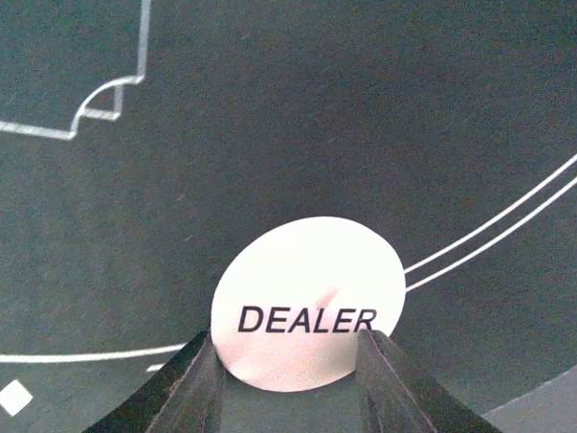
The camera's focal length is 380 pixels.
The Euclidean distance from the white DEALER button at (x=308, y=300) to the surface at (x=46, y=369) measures 2.7 in.
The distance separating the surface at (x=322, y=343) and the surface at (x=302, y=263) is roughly 0.9 in.
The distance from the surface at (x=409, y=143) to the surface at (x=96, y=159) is 2.8 in.
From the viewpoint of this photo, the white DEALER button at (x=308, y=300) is 3.5 in away.
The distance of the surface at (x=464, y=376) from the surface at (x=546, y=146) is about 2.5 in.
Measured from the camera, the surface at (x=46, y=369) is 3.7 in away.
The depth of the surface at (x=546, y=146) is 3.6 in.
